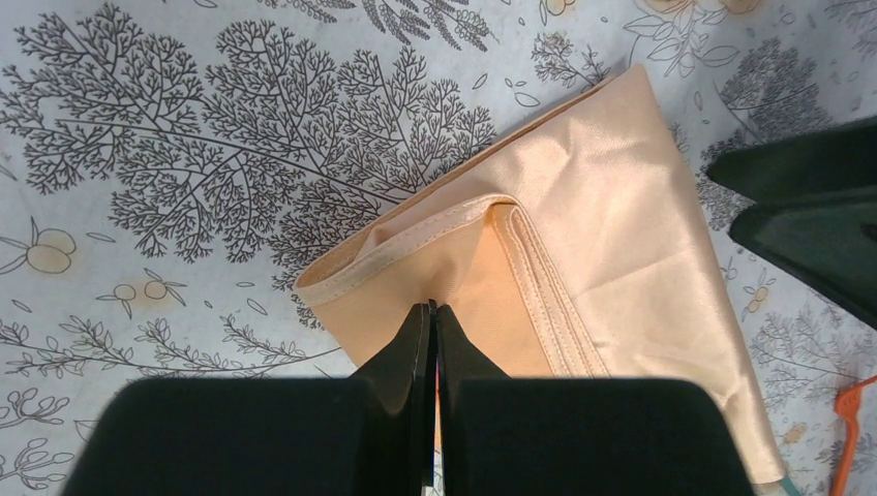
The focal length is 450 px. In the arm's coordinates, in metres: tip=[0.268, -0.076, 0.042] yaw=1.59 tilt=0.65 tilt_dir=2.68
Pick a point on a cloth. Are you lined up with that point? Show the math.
Cloth: pixel (552, 238)
Where the gripper would land, going straight down: (420, 291)
Offset right in the picture ≈ 0.063 m
Offset up in the picture ≈ 0.012 m
Picture right, in the arm's axes = (cos(yaw), sin(yaw)) = (cos(1.59), sin(1.59)) = (-0.019, 1.000)
Picture up, in the arm's axes = (-sin(yaw), cos(yaw)) = (-1.000, -0.019)
Move = offset right · picture right + offset up · picture up = 0.063 · (-0.019, 1.000) + 0.012 · (-1.000, -0.019) = (-0.013, 0.063) m
Target = tip + move = (0.268, -0.076) + (-0.013, 0.063) = (0.255, -0.013) m
Length of the move = √((-0.013)² + 0.063²) = 0.064 m
Lined up (within 0.02 m)? 0.064 ≥ 0.02, so no
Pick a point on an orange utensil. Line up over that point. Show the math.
Orange utensil: pixel (848, 402)
Where the gripper would land, going straight down: (420, 291)
Offset right in the picture ≈ 0.324 m
Offset up in the picture ≈ -0.136 m
Picture right, in the arm's axes = (cos(yaw), sin(yaw)) = (cos(1.59), sin(1.59)) = (-0.019, 1.000)
Picture up, in the arm's axes = (-sin(yaw), cos(yaw)) = (-1.000, -0.019)
Move = offset right · picture right + offset up · picture up = 0.324 · (-0.019, 1.000) + (-0.136) · (-1.000, -0.019) = (0.130, 0.327) m
Target = tip + move = (0.268, -0.076) + (0.130, 0.327) = (0.398, 0.251) m
Length of the move = √(0.130² + 0.327²) = 0.352 m
Lined up before moving (within 0.02 m)? 0.352 ≥ 0.02, so no
